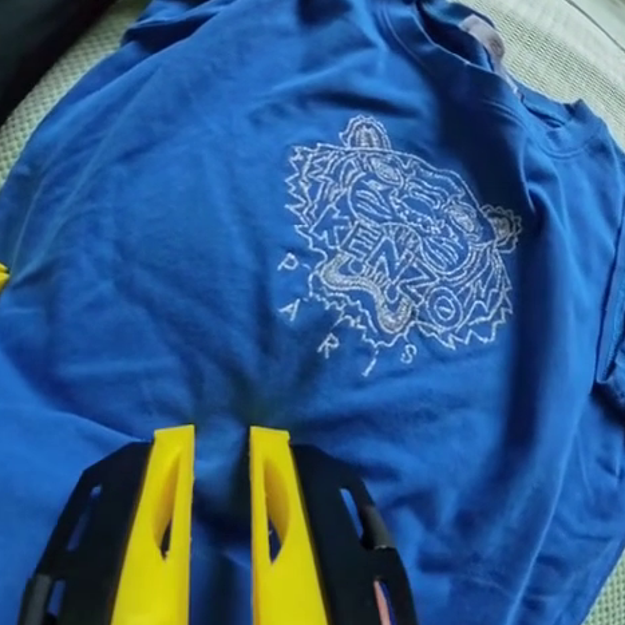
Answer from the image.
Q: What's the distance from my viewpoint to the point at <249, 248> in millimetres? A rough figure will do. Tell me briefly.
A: About 173 mm.
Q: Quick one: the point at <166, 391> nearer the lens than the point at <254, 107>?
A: yes
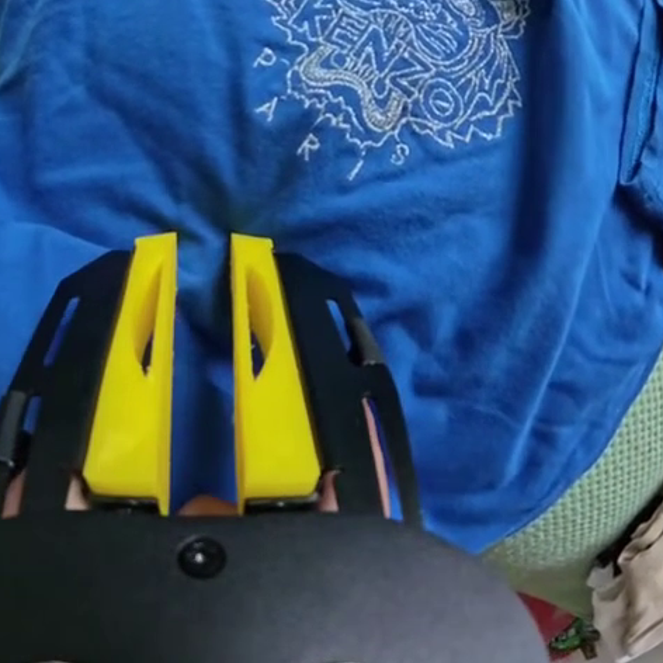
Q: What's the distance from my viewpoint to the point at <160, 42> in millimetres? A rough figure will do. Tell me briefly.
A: About 121 mm.
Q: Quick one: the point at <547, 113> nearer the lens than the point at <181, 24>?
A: no
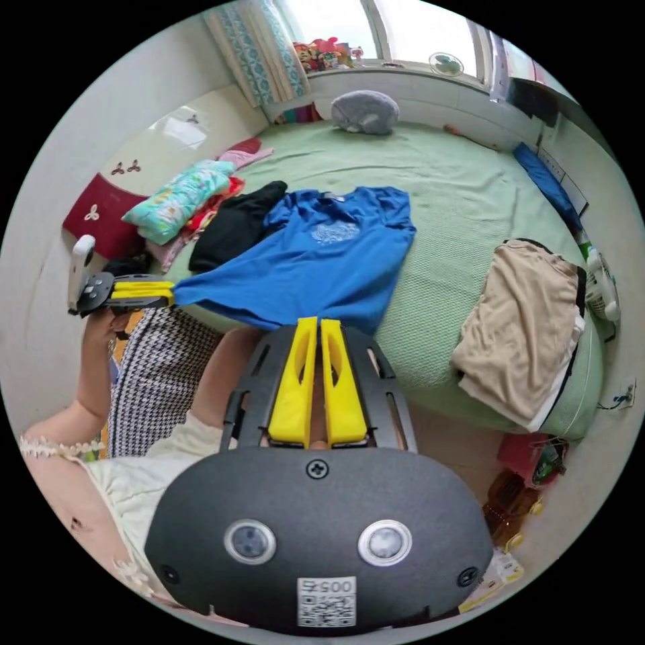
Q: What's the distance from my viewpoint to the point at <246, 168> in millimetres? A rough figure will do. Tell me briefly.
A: About 813 mm.
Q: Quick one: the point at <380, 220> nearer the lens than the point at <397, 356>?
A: no
